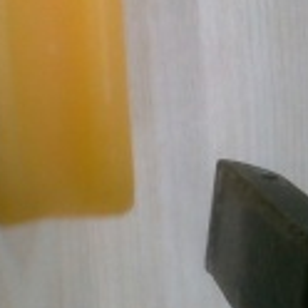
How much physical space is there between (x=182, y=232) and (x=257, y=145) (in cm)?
3.7

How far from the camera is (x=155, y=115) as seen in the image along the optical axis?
17.5cm

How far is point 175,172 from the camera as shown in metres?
0.180

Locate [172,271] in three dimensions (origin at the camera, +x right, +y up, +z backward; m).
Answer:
(0.005, -0.040, -0.188)

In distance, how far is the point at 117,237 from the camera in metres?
0.182

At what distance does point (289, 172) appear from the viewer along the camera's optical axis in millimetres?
189

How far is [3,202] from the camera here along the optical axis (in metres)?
0.125

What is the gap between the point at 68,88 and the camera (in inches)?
4.87

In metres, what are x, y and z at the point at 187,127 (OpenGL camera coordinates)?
(0.010, 0.008, -0.178)

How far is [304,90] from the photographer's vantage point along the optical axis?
185 mm

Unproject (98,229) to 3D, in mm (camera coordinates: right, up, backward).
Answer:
(-19, -25, -181)

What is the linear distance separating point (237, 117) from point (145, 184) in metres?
0.036

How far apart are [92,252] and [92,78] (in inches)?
3.02

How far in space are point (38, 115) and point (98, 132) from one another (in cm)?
1.5

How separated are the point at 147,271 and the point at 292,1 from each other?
3.82 inches

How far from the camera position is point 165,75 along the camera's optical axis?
0.173 m

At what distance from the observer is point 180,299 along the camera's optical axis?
191 millimetres
